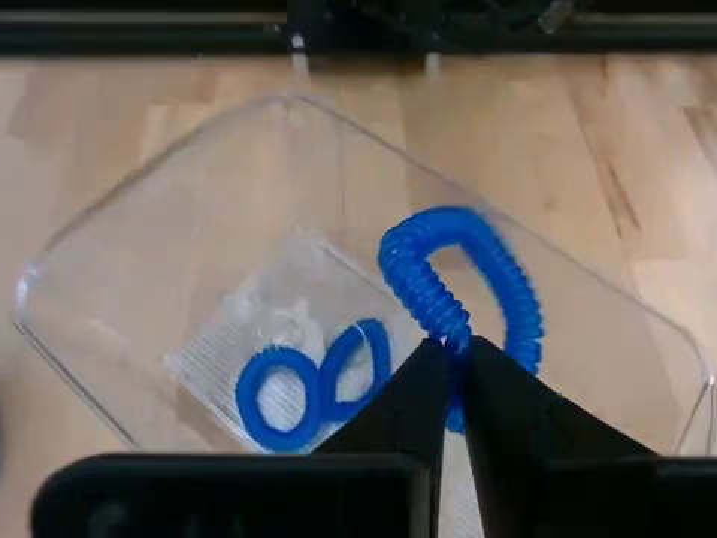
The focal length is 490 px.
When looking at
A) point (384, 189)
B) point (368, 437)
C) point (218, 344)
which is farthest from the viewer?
point (384, 189)

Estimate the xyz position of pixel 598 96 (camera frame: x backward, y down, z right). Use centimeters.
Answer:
(-37.9, -14.2, 19.7)

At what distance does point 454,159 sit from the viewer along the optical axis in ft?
1.15

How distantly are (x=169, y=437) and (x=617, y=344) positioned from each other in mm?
258

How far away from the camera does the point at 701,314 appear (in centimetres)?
28.4

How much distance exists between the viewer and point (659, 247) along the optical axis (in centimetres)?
30.9

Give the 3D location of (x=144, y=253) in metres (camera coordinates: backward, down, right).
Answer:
(-0.317, -0.010, -0.133)

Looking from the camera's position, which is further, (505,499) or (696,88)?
(696,88)

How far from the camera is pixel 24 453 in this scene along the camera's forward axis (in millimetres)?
261

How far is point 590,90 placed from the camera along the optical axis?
1.257 ft

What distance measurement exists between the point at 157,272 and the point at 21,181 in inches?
4.91

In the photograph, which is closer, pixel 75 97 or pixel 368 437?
pixel 368 437

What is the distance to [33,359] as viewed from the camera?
0.29m

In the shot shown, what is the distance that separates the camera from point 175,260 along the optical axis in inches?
12.34

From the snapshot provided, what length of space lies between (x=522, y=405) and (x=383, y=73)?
0.37 m

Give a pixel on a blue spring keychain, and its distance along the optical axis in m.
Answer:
(460, 277), 0.301 m

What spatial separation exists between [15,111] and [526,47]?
1.309 feet

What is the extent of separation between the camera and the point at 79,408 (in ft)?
0.89
